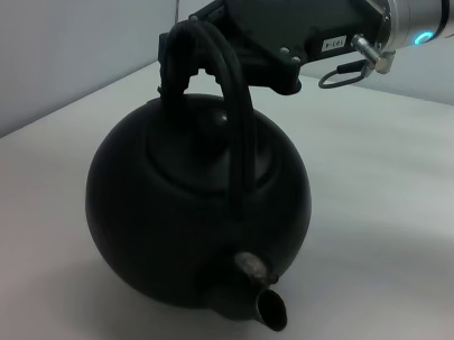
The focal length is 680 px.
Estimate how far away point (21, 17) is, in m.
0.625
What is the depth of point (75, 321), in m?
0.400
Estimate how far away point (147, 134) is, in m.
0.366
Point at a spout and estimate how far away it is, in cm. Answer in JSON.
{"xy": [240, 295], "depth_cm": 32.2}
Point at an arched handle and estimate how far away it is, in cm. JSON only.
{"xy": [240, 128], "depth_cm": 32.8}
